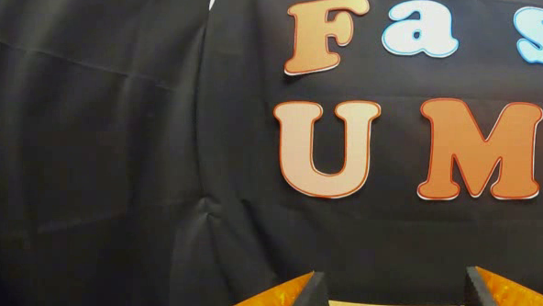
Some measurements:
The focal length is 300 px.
Q: What is the depth value of the point at (345, 214) (cm)?
A: It's roughly 76.9 cm from the lens.
Q: Can you tell if the point at (236, 221) is more than 37 cm away from the camera?
A: Yes
Q: Looking at this photo, is the point at (181, 285) or the point at (508, 91) farther from where the picture was taken?
A: The point at (181, 285), it's more distant.
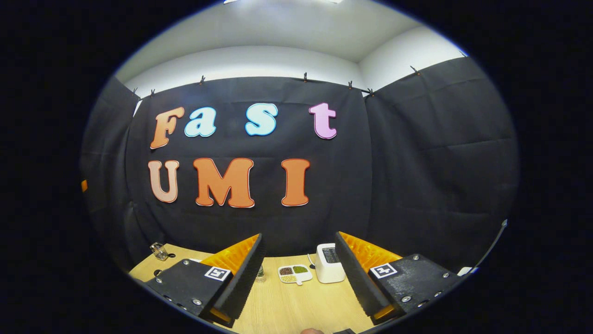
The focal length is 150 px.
Q: What is the depth value of the point at (399, 247) (cm)?
A: It's roughly 62.5 cm from the lens.
Q: Can you tell if the point at (184, 221) is more than 160 cm away from the camera?
A: No
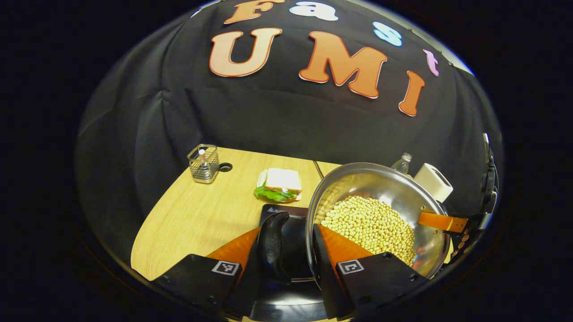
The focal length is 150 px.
Q: What is the depth value of the wooden table at (197, 219) (cm)?
A: It's roughly 25.3 cm from the lens.
Q: Can you tell if the pot at (394, 188) is more than 40 cm away from the camera?
A: No
